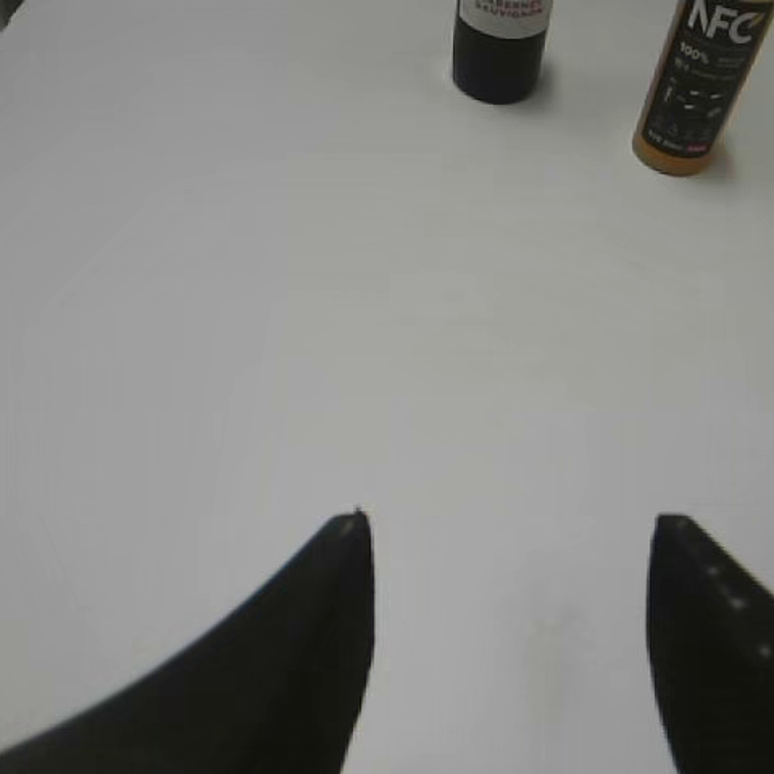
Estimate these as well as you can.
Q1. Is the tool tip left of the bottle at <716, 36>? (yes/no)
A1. yes

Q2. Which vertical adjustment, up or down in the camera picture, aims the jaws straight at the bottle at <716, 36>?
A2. up

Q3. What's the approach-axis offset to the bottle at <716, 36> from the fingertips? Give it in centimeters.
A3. 37.2

